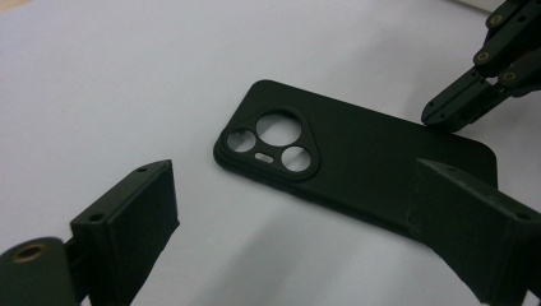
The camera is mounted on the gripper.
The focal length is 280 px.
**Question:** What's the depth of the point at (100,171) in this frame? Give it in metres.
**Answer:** 0.17

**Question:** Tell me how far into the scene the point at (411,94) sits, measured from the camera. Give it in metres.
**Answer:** 0.22

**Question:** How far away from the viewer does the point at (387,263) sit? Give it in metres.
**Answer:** 0.15

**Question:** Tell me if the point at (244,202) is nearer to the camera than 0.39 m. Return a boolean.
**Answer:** true

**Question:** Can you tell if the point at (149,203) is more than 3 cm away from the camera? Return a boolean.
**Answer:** true

